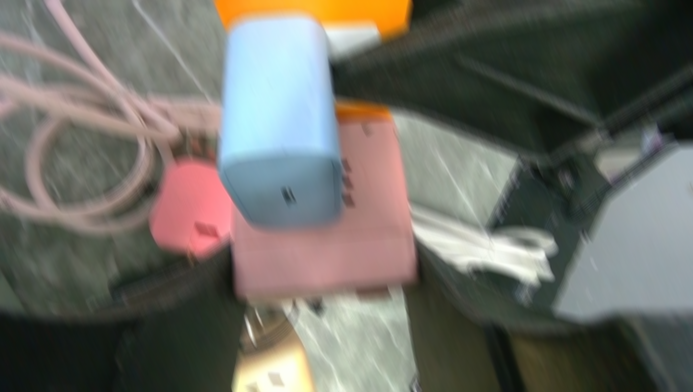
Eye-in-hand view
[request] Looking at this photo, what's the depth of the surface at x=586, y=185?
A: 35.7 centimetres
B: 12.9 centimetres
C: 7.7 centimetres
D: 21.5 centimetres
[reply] A
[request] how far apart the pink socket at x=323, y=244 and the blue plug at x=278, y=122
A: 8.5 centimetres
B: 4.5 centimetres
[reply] B
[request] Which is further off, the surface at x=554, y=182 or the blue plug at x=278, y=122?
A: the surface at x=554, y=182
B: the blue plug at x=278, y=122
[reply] A
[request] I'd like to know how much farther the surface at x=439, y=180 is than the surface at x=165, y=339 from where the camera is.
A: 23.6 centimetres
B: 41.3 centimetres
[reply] A
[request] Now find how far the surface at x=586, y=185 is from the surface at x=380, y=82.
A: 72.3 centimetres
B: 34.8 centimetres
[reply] B
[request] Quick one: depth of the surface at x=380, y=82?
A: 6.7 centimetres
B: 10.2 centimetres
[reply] B
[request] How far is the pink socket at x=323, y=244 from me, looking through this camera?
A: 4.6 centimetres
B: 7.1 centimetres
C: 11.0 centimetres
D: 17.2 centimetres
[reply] C
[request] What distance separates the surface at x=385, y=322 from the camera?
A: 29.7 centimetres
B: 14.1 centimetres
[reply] A
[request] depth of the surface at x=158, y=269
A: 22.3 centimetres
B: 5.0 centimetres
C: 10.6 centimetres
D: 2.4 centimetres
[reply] A
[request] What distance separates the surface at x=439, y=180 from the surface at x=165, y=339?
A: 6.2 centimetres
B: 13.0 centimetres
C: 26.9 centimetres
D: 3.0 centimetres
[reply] C
